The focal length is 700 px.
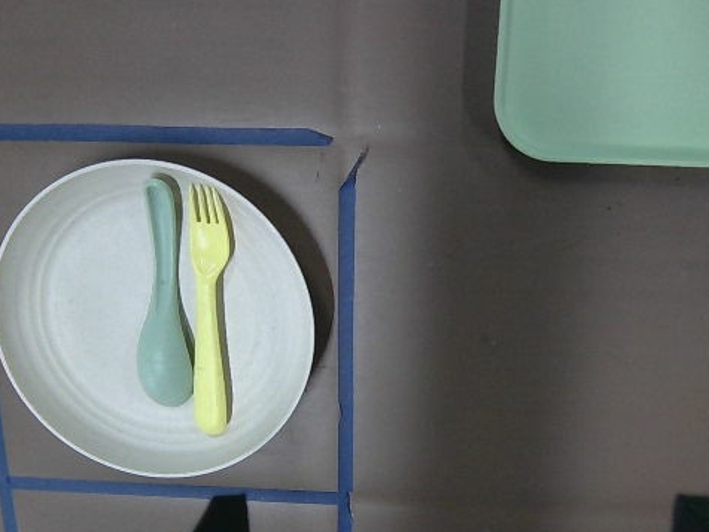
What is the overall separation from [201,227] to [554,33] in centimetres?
23.3

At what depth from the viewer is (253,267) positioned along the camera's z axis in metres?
0.440

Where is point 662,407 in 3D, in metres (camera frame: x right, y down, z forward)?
(0.198, 0.091, 0.434)

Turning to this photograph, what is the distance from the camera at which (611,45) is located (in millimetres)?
384

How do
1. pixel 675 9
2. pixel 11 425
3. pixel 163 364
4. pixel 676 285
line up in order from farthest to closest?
pixel 11 425, pixel 163 364, pixel 676 285, pixel 675 9

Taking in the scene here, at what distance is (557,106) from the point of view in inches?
15.58

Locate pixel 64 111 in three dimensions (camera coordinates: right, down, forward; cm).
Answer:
(-17.4, -9.3, 43.3)

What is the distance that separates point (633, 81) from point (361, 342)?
0.226m

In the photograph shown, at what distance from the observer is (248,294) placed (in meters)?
0.446

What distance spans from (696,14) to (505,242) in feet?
0.533

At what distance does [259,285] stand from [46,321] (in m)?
0.144

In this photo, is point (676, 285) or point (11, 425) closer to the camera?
point (676, 285)

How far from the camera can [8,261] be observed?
440 millimetres

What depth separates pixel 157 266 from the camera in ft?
1.444

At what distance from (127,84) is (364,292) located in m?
0.188

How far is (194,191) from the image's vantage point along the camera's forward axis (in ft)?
1.382

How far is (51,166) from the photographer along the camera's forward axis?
17.47 inches

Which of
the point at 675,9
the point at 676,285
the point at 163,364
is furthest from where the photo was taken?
the point at 163,364

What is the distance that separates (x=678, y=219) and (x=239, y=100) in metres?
0.270

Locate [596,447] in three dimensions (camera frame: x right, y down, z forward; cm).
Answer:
(15.9, 12.0, 44.7)

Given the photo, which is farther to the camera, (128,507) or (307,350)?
(128,507)

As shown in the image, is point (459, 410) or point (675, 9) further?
point (459, 410)

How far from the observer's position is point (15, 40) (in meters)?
0.424
